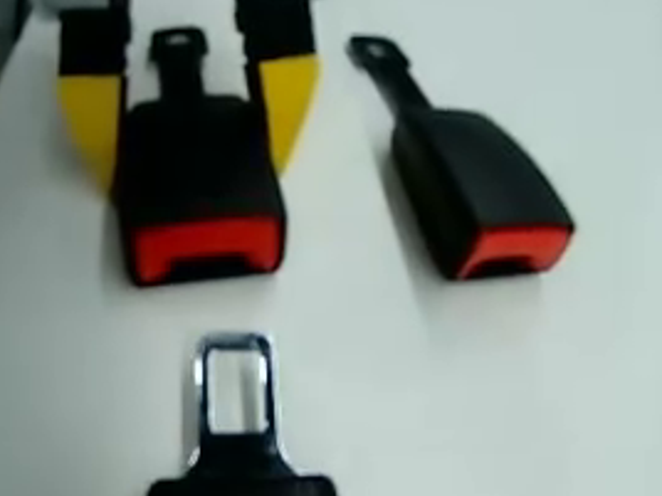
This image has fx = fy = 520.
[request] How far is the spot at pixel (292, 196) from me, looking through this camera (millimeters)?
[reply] Close to 195 millimeters.
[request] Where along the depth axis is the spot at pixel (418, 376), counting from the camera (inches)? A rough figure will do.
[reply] That's 6 inches.
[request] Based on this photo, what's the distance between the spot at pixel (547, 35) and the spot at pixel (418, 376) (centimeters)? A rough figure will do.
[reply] They're about 31 centimeters apart.
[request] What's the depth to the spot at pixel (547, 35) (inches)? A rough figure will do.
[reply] Approximately 14 inches.
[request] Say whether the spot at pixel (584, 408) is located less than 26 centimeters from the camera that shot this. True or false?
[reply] True
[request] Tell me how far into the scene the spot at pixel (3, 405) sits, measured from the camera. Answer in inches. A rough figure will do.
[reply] It's about 5 inches away.
